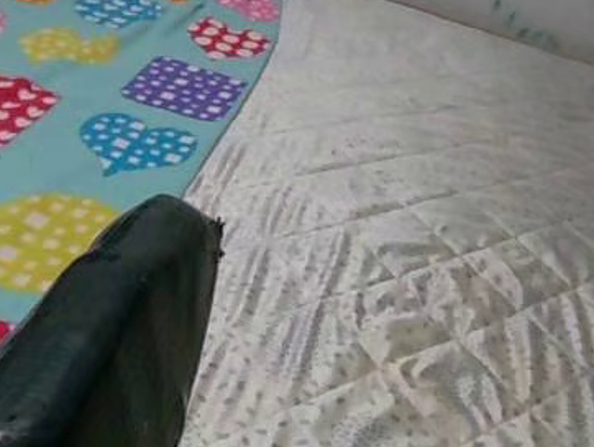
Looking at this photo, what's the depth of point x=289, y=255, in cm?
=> 67.1 centimetres
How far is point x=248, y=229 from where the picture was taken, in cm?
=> 69.2 centimetres
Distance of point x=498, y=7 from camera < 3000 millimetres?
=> Yes
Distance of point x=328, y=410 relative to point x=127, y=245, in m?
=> 0.480 metres
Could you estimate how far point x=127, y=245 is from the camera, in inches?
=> 3.2 inches
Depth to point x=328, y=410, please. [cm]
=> 53.6 centimetres
